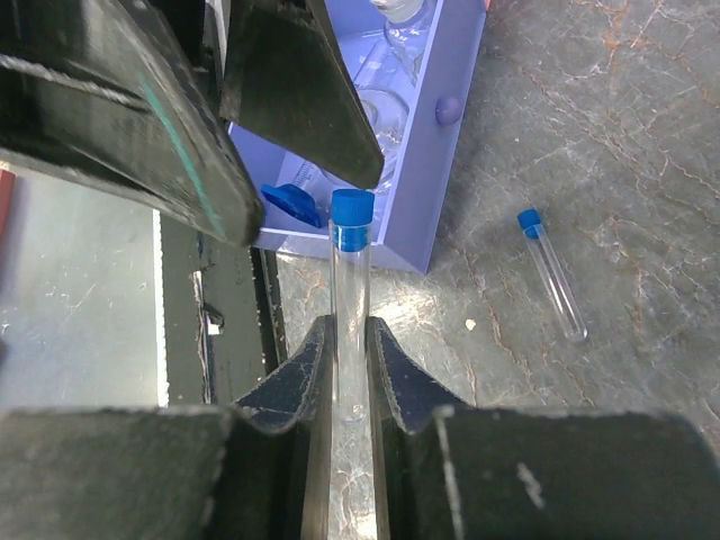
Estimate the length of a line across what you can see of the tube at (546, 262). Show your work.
Physical size ≈ 8.8 cm
Edge pixels: (525, 210), (579, 341)
Size in pixels = √((579 − 525)² + (341 − 210)²) = 142 px
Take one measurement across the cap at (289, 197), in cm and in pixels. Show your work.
Physical size ≈ 4.8 cm
Edge pixels: (267, 184), (320, 217)
Size in pixels = √((320 − 267)² + (217 − 184)²) = 62 px
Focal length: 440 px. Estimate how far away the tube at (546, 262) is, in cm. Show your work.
Distance from the camera = focal length × physical size ÷ size in pixels = 440 × 8.8 ÷ 142 = 27.3 cm
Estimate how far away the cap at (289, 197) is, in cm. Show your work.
Distance from the camera = focal length × physical size ÷ size in pixels = 440 × 4.8 ÷ 62 = 34.1 cm
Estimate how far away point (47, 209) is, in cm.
61.8
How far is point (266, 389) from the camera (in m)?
0.087
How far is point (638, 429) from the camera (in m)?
0.033
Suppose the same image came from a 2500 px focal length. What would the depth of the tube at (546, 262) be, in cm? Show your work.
Distance from the camera = focal length × physical size ÷ size in pixels = 2500 × 8.8 ÷ 142 = 154.9 cm
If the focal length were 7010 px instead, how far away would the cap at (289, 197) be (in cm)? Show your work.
Distance from the camera = focal length × physical size ÷ size in pixels = 7010 × 4.8 ÷ 62 = 542.7 cm
